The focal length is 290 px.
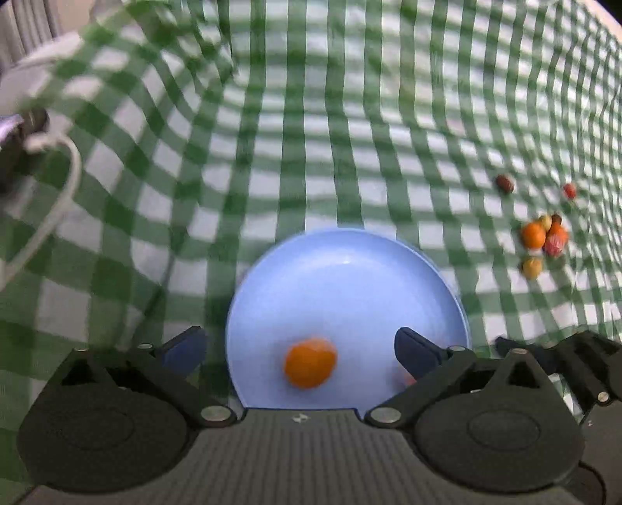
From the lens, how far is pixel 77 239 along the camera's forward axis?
14.3 cm

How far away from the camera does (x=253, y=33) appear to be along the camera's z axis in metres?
0.339

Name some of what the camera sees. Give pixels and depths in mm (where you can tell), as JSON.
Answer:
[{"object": "white cable", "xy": [58, 210]}, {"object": "light blue plate", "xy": [350, 272], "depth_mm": 257}, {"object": "dark brown fruit", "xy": [505, 183], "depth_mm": 344}]

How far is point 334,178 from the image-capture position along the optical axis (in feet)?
1.065

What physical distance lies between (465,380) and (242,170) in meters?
0.298

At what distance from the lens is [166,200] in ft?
0.793

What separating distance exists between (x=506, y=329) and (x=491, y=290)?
4.8cm

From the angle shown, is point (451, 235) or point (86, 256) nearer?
point (86, 256)

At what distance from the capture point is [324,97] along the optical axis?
406 millimetres

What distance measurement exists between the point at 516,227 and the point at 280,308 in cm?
34.0

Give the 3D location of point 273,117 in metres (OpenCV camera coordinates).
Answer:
(-0.040, -0.200, 0.371)

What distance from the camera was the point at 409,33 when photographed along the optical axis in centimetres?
35.0

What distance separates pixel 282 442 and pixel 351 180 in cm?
31.1

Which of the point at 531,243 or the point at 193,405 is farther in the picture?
the point at 531,243

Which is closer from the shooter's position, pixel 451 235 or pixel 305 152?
pixel 451 235

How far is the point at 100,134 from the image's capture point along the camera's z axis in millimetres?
171

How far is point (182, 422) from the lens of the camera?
53 millimetres

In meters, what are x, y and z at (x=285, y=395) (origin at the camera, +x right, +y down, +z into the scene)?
(-0.012, 0.102, 0.200)
